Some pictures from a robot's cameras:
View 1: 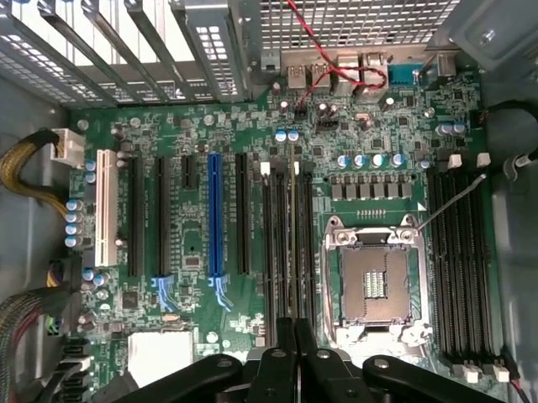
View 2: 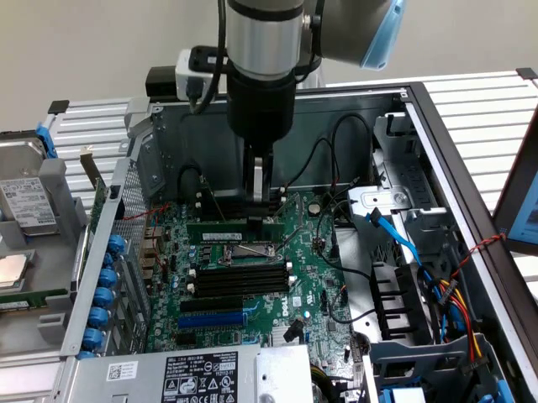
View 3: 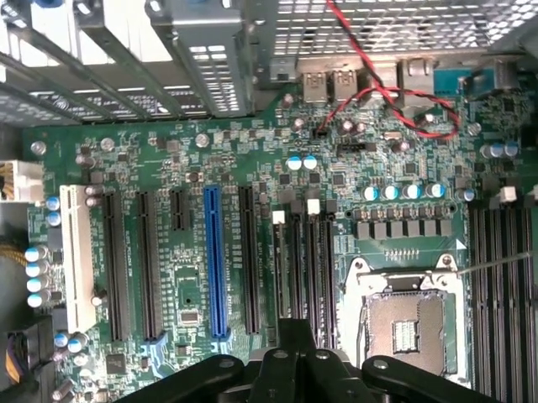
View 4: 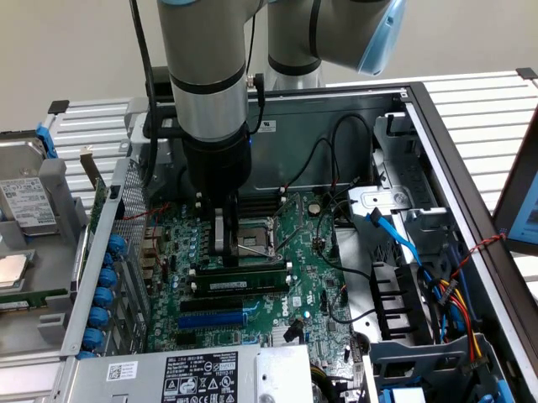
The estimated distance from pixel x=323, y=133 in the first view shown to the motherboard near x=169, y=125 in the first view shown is 0.121 metres.
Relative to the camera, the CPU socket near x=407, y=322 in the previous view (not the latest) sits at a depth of 0.208 metres.
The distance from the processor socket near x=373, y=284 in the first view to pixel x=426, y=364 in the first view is 0.068 metres.
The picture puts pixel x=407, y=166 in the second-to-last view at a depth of 0.207 metres.
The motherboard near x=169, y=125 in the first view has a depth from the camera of 0.259 metres.
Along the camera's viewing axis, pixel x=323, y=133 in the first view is 0.255 metres out.
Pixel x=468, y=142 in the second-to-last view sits 0.208 metres from the camera.
